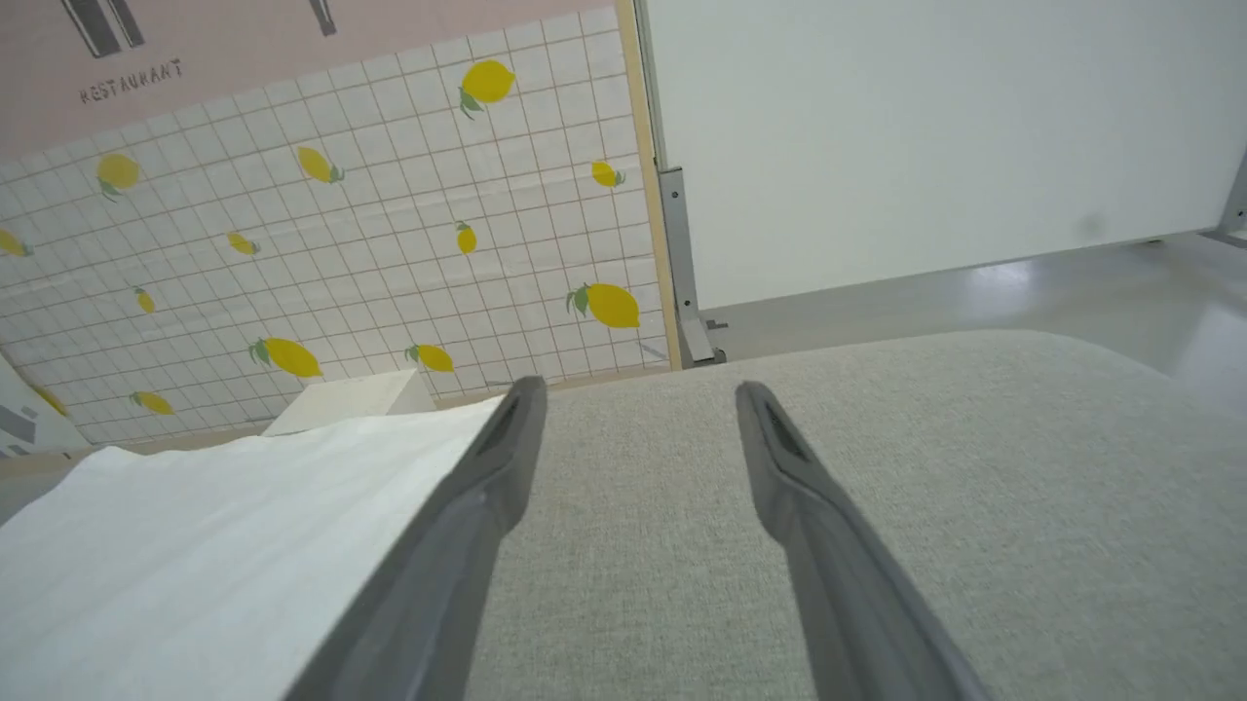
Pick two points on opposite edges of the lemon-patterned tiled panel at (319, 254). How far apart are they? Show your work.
Actual size ≈ 48.0 cm
Opposite edges: (294, 81), (338, 377)
Size in the image = √((338 − 294)² + (377 − 81)²) = 299 px
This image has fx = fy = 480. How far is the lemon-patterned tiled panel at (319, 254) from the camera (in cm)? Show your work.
Distance from the camera = focal length × actual size / size in the image = 480 × 48.0 / 299 = 77.1 cm
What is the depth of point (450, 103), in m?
0.646
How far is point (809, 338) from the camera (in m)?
0.957
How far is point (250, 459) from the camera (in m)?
0.314
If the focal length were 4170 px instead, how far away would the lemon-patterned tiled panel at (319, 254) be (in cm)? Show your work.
Distance from the camera = focal length × actual size / size in the image = 4170 × 48.0 / 299 = 669.4 cm
